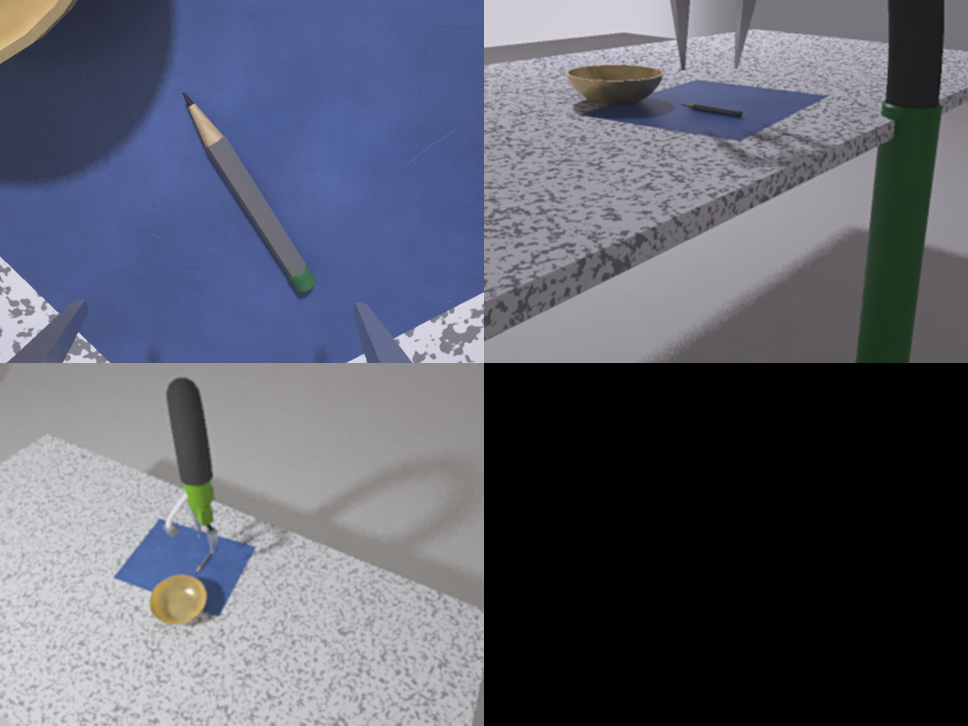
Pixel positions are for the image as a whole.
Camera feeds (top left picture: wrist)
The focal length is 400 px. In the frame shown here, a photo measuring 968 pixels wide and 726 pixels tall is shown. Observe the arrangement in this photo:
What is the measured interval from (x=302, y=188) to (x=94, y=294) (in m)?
0.119

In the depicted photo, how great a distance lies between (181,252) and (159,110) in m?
0.069

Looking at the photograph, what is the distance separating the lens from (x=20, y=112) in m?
0.174

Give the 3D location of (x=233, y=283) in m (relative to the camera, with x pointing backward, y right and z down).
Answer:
(-0.198, -0.004, 0.051)

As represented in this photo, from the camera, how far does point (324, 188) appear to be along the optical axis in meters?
0.179

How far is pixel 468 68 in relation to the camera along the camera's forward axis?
0.159m

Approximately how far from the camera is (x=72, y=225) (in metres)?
0.191

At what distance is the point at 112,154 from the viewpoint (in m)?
0.178

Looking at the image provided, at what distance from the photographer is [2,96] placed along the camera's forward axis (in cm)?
17.2

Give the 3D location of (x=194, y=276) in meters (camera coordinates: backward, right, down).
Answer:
(-0.197, -0.024, 0.047)

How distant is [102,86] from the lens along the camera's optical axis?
168 mm

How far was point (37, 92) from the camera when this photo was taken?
0.559 feet

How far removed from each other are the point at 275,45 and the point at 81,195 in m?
0.111

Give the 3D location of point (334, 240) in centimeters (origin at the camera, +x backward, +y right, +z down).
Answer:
(-18.7, 4.4, 2.8)

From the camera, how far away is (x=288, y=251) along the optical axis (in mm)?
179
